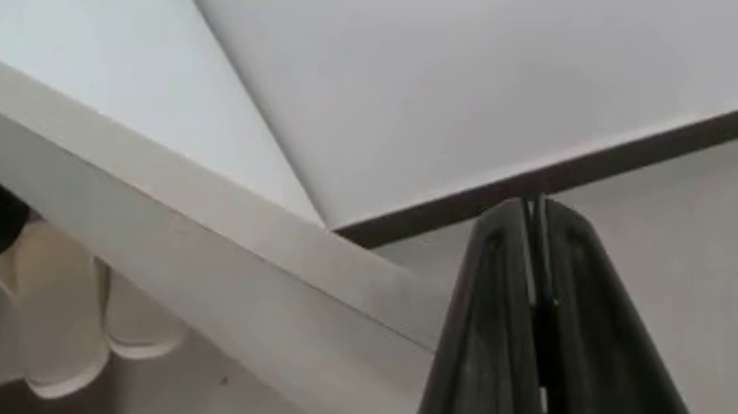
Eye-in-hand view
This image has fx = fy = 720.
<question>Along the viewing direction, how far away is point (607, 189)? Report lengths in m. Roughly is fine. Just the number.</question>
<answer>0.95</answer>
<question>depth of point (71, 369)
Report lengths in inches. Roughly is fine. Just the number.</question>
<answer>26</answer>
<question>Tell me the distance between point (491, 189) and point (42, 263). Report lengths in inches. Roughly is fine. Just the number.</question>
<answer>21</answer>
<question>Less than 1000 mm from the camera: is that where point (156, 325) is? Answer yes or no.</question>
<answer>yes</answer>
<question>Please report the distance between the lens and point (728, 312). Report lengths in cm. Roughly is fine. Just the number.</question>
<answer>85</answer>
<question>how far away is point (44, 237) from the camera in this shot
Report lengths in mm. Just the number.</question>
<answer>736</answer>
